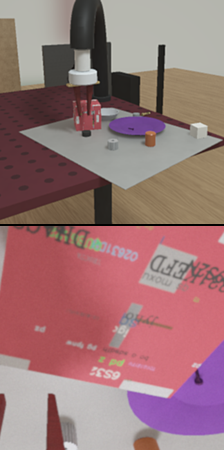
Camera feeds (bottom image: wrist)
Along the viewing direction, how far away is the gear at (70, 437), in centimeters? Digits only.
=> 23.3
Checking: how far is the bolt at (197, 379) from my camera right now, in centimeters? Digits only.
=> 22.6
Report the depth difference of pixel (207, 447) with respect to pixel (90, 401). I need it in centimeters. Digits only.
=> 9.8
